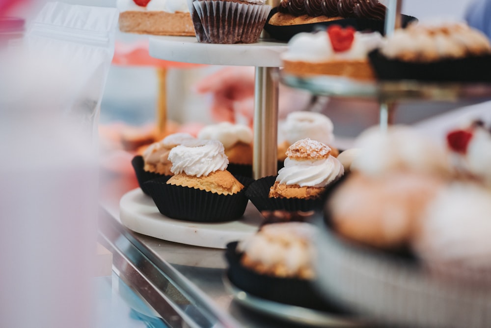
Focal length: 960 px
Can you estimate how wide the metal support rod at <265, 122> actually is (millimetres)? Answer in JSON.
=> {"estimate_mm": 17}
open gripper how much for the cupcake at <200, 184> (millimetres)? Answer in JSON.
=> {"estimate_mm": 73}
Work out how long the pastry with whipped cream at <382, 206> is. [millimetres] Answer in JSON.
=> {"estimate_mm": 56}
